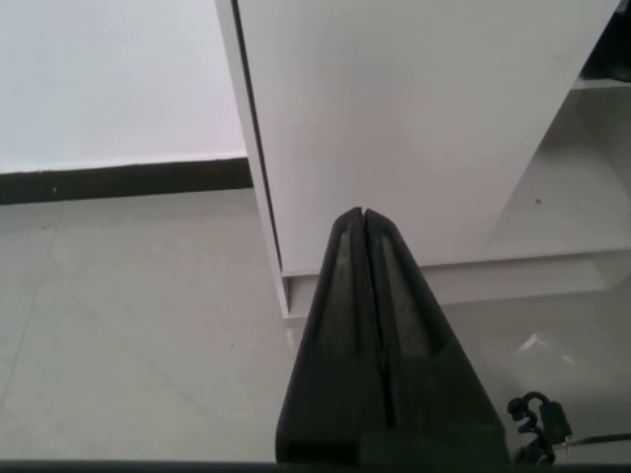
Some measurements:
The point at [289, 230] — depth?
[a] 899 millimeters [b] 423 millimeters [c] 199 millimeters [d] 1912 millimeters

[b] 423 millimeters

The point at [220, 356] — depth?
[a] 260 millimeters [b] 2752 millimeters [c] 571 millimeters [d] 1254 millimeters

[c] 571 millimeters

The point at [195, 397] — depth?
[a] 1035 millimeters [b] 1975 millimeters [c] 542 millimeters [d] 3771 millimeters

[c] 542 millimeters

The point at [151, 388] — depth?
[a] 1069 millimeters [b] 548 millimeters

[b] 548 millimeters

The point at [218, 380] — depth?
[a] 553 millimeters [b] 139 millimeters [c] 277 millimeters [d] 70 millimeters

[a] 553 millimeters

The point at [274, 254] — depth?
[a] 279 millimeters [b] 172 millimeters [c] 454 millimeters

[c] 454 millimeters

